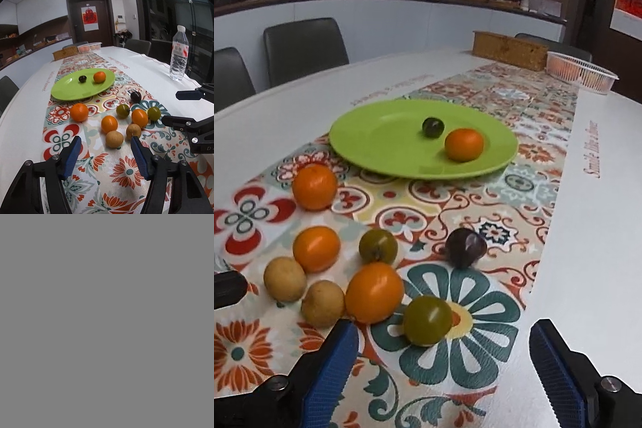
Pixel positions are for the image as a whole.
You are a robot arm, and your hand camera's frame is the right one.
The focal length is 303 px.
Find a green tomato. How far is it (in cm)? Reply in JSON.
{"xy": [428, 319], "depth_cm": 15.6}
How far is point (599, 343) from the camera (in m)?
0.18
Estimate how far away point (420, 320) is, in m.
0.16
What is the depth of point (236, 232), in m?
0.21
